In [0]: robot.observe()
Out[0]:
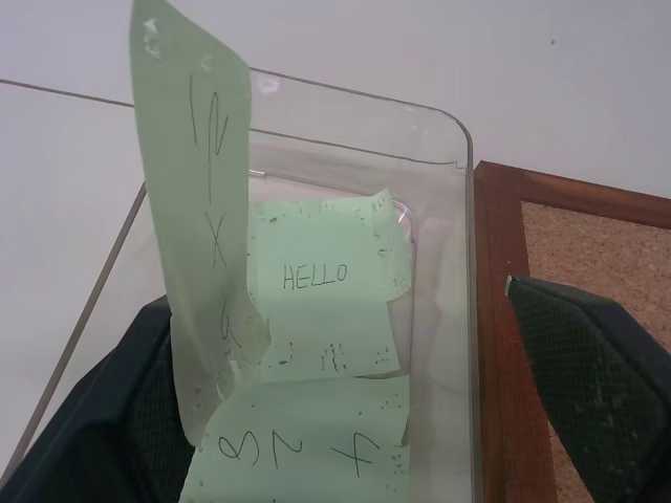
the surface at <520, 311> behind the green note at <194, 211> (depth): 2.3 cm
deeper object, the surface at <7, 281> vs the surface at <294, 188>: the surface at <294, 188>
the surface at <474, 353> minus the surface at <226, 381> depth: 7.6 cm
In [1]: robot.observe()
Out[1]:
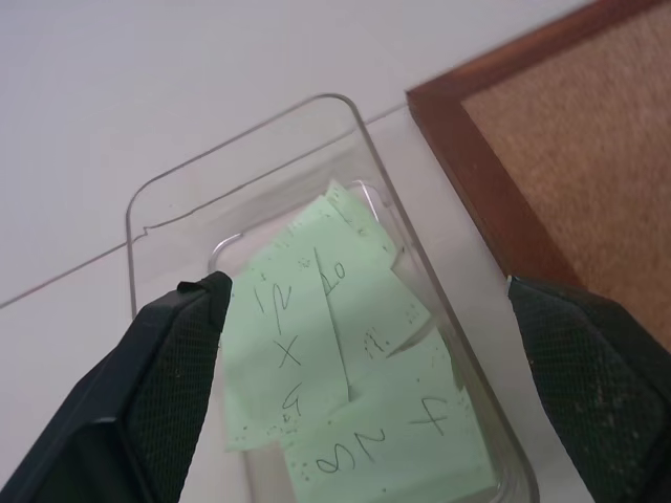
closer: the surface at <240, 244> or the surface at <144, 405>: the surface at <144, 405>
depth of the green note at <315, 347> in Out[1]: 17.3 cm
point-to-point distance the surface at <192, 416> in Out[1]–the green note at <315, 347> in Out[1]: 9.7 cm
